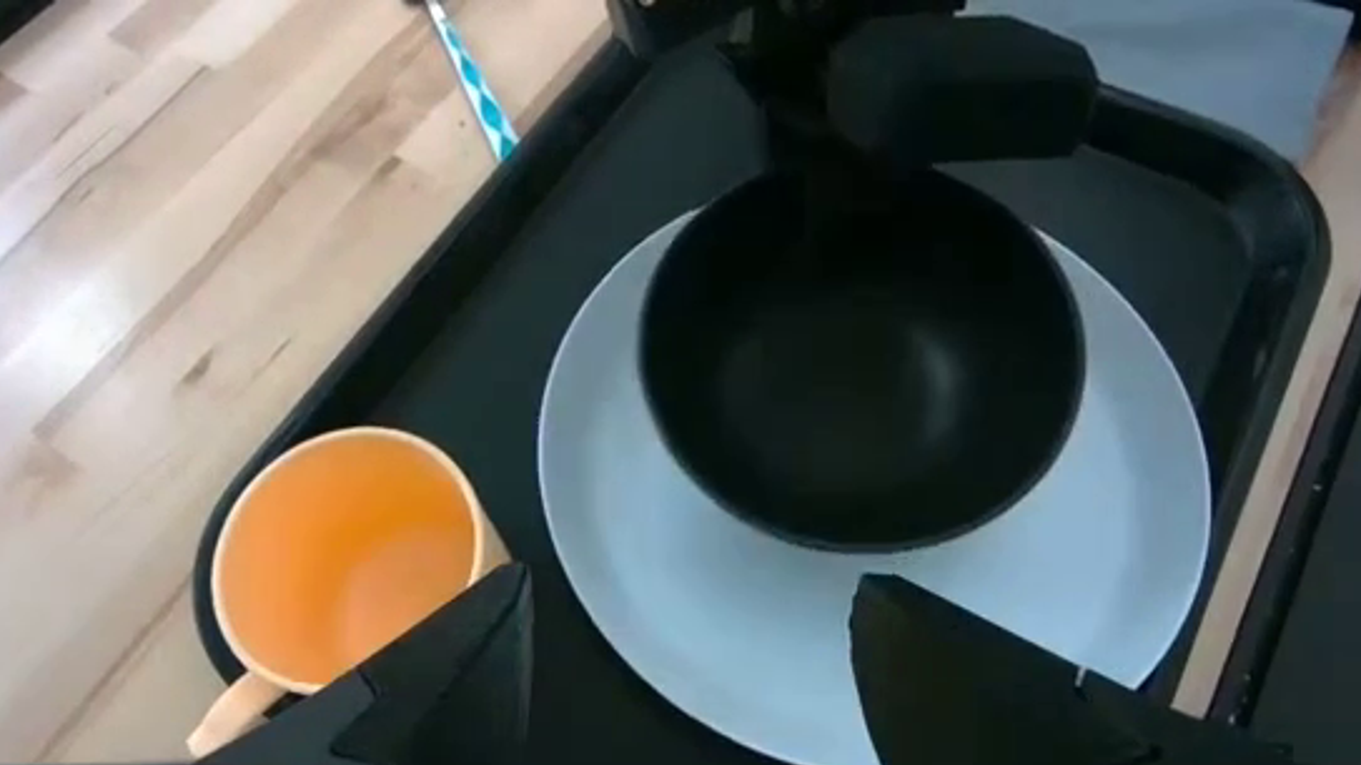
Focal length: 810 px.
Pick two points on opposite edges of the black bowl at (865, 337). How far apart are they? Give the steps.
Real size: about 15.6 cm
Opposite edges: (640, 365), (1081, 357)
Apparent size = sqrt((1081 - 640)^2 + (365 - 357)^2) = 441 px
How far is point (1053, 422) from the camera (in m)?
0.280
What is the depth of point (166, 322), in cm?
41.9
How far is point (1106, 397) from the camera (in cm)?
35.7
